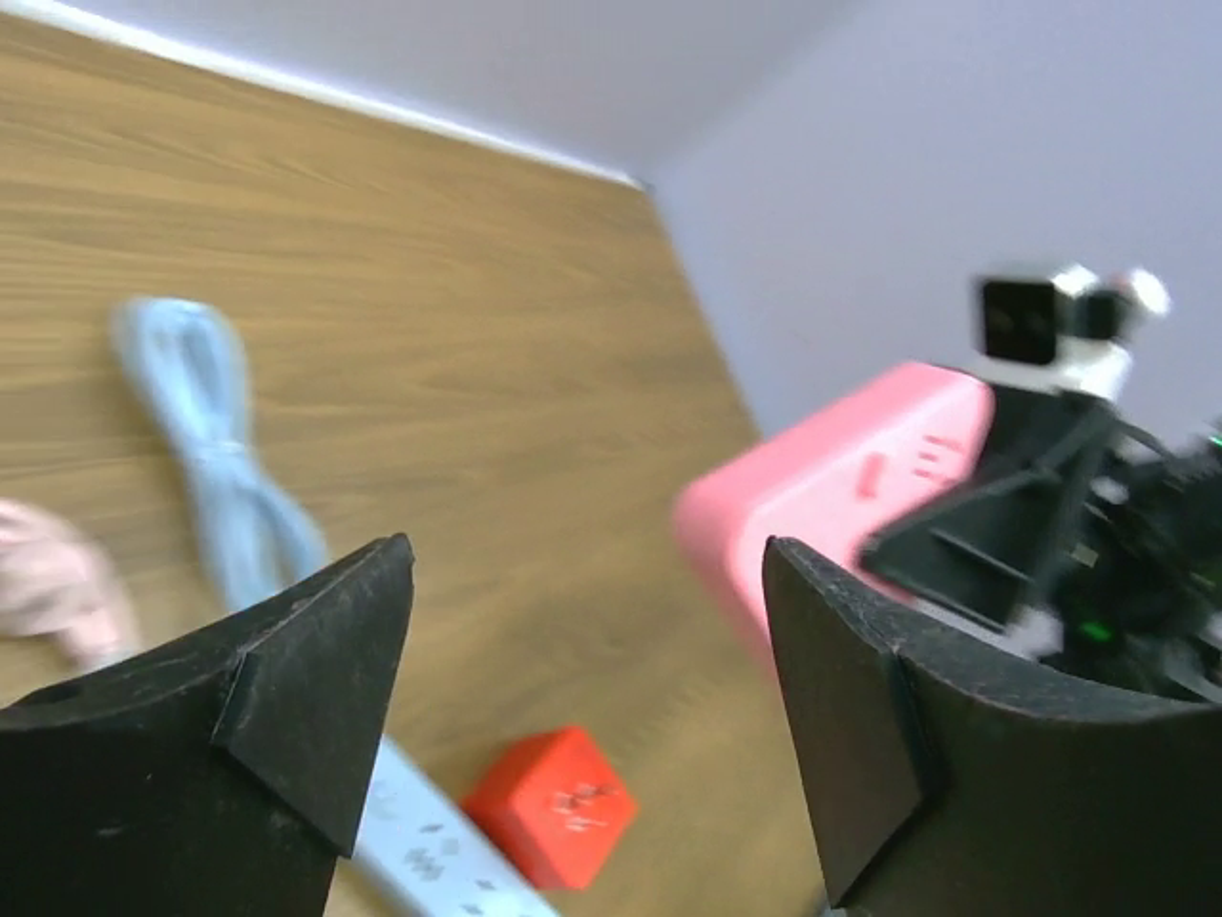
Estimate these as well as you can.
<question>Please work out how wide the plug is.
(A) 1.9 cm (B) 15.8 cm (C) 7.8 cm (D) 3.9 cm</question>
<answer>C</answer>
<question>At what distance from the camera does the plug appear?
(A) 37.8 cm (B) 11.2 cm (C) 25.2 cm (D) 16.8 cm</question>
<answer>A</answer>
